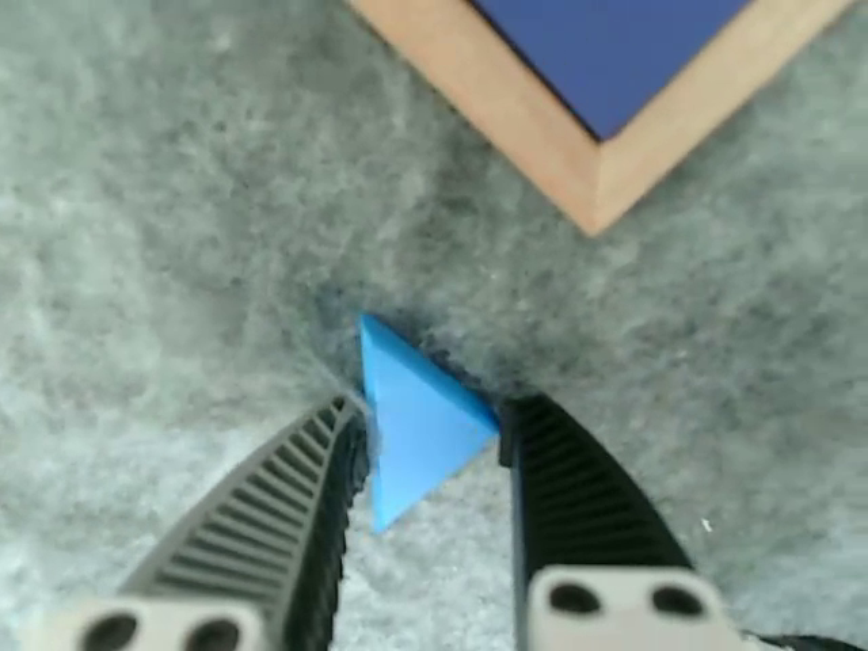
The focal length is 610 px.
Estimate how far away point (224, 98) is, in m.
0.086
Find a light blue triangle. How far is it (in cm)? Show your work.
Position in the image: (414, 414)
Opposite edges: (370, 424), (496, 415)
Span in pixels = √((496 - 370)² + (424 - 415)²) = 126 px
Real span ≈ 2.4 cm
Depth = focal length × real span / span in pixels = 610 × 2.4 / 126 = 11.6 cm
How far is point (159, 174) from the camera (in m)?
0.091
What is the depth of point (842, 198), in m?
0.102
